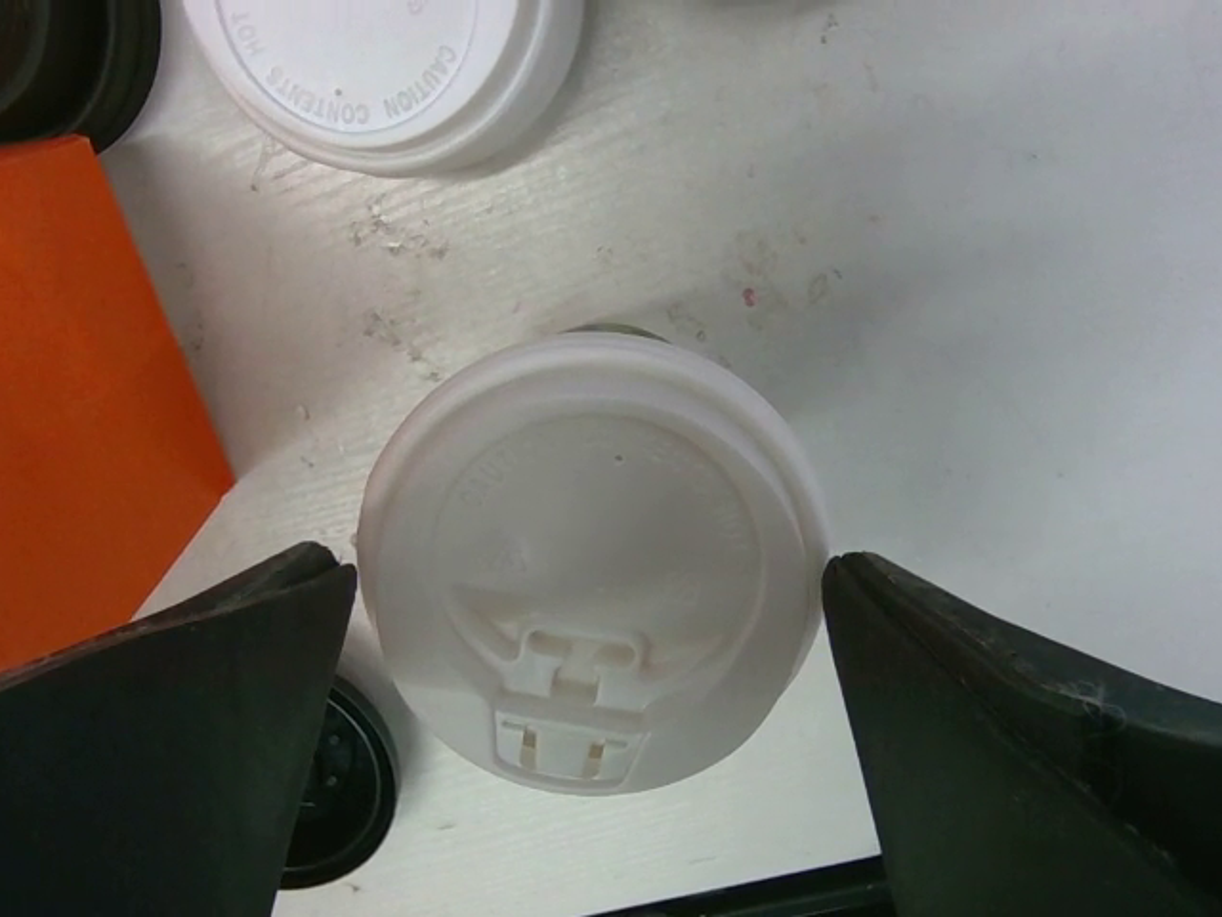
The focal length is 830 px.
Tell me how wide the white lid @ (590,526) is. Give it in cm. Roughly is fine. Say it as you would aloud.

Eight centimetres.

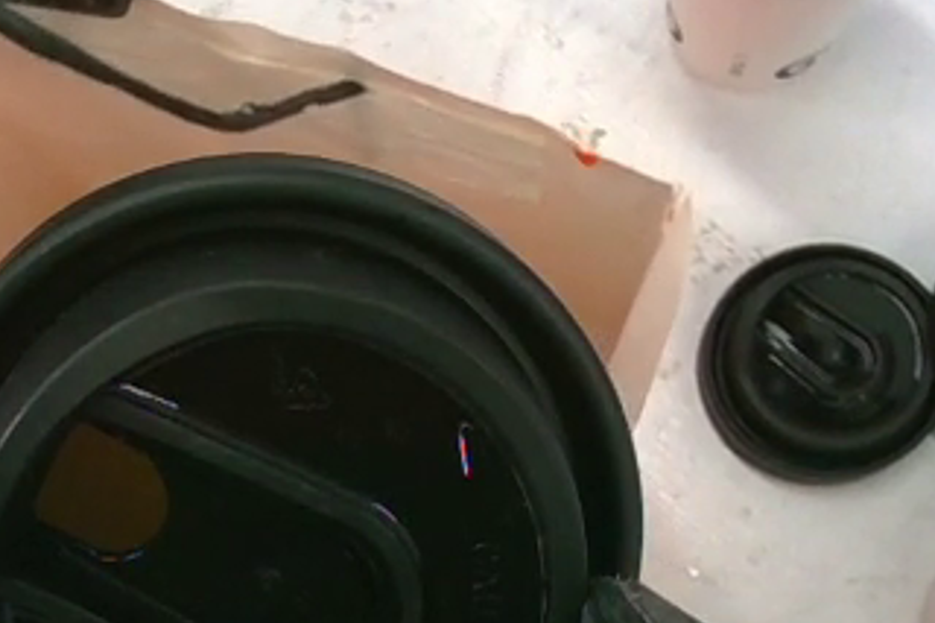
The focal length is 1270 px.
Tell me how wide the black lid @ (819,364) is. Give it in cm. Roughly is fine. Say it as you would aloud.

Eight centimetres.

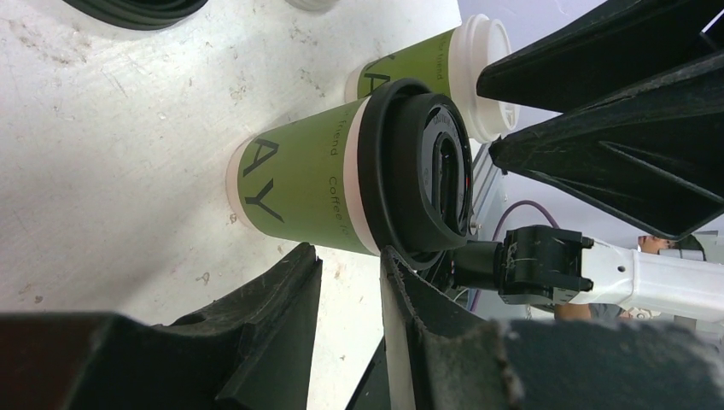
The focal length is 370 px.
Tell me how wide the cup @ (347,181) is. Give it in cm. Roughly is fine. Say it as you would aloud.

Seven centimetres.

